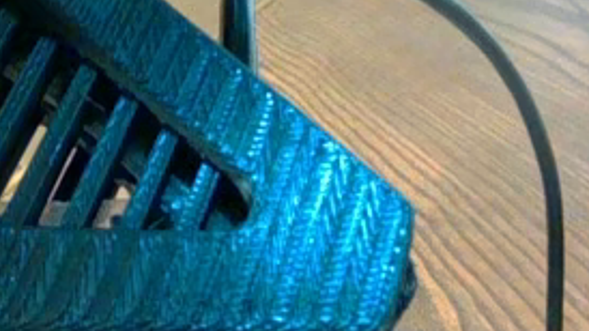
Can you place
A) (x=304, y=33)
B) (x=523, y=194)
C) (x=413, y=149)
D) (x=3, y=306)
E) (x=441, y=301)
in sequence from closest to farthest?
(x=3, y=306), (x=441, y=301), (x=523, y=194), (x=413, y=149), (x=304, y=33)

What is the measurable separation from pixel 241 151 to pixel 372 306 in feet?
0.061

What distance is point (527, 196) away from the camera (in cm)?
49.7

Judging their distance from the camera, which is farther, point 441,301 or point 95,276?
point 441,301

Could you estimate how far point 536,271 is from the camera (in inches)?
17.91

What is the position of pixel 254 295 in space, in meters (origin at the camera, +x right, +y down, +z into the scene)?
(-0.004, 0.012, 0.062)

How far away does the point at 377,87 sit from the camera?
648 millimetres

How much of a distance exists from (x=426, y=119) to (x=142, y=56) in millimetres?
540

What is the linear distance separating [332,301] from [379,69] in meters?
0.613

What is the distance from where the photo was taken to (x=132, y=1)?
0.220 ft

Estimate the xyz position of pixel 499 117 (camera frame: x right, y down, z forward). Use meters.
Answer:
(0.151, -0.035, 0.559)

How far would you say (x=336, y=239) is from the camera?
0.219ft

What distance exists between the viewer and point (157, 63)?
0.066 metres

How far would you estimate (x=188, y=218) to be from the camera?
6.5 cm

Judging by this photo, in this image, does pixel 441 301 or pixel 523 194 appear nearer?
pixel 441 301

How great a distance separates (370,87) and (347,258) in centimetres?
59.5

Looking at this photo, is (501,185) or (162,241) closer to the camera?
(162,241)

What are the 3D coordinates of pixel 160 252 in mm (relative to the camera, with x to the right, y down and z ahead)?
(-12, 8, 60)

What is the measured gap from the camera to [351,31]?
0.730m

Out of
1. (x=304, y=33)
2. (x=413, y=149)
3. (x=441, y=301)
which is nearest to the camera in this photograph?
(x=441, y=301)

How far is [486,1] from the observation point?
26.24 inches

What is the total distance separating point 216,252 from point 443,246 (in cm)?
44.9
